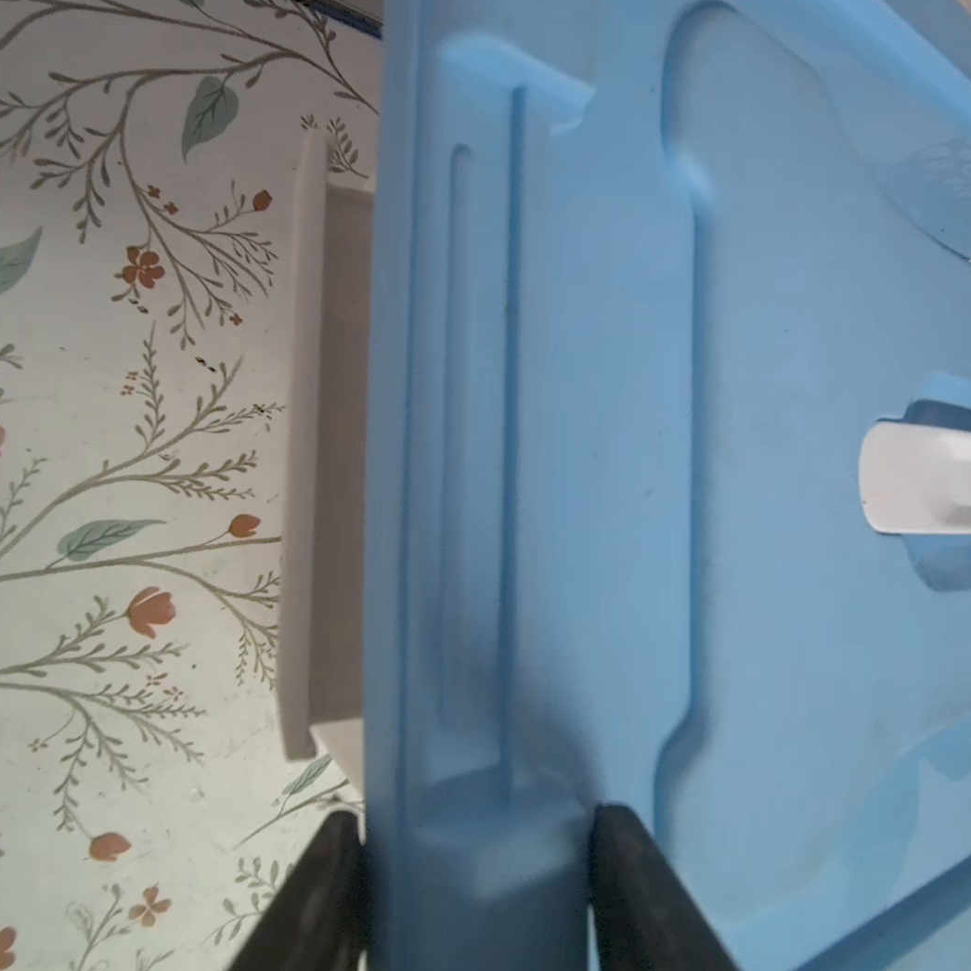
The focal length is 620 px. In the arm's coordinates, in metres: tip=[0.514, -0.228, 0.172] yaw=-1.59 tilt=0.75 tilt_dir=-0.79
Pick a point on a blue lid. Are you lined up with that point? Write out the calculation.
Blue lid: at (751, 224)
Where the gripper would land, going straight down: (479, 848)
Offset right in the image: about 0.062 m
Offset up in the image: about 0.102 m
Image right, in the arm's axes = (cos(yaw), sin(yaw)) = (cos(-1.59), sin(-1.59)) = (-0.019, -1.000)
Image up, in the arm's axes = (-sin(yaw), cos(yaw)) = (1.000, -0.019)
Move = offset right * image right + offset up * image up = 0.062 * (-0.019, -1.000) + 0.102 * (1.000, -0.019) = (0.101, -0.064) m
New position = tip + move = (0.514, -0.228) + (0.101, -0.064) = (0.615, -0.292) m
Length of the move = sqrt(0.101^2 + (-0.064)^2) = 0.120 m
Lined up (within 0.02 m)? 0.120 >= 0.02, so no
